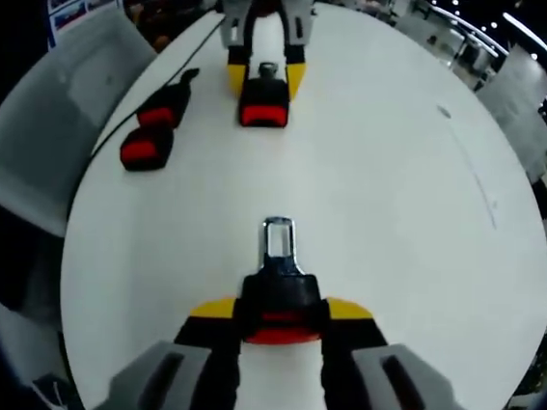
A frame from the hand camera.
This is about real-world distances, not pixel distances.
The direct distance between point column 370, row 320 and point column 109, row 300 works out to 196 mm.
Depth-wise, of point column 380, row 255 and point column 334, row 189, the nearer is point column 380, row 255.
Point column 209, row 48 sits 319 mm from the camera.
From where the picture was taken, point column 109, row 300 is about 121 mm away.
